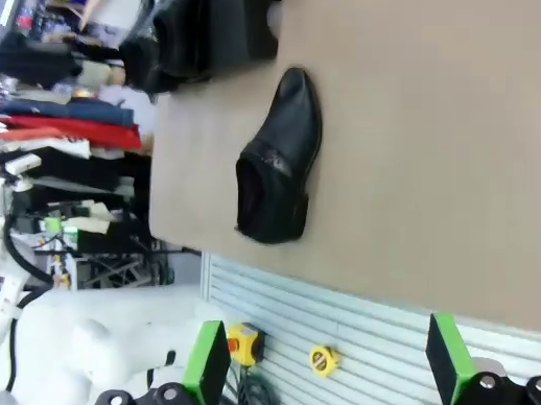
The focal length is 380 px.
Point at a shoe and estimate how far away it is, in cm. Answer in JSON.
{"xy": [274, 165], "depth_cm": 52.7}
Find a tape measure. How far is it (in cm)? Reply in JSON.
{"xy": [325, 360], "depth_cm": 70.8}
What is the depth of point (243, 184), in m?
0.564
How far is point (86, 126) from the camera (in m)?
1.549
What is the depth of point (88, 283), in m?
3.182
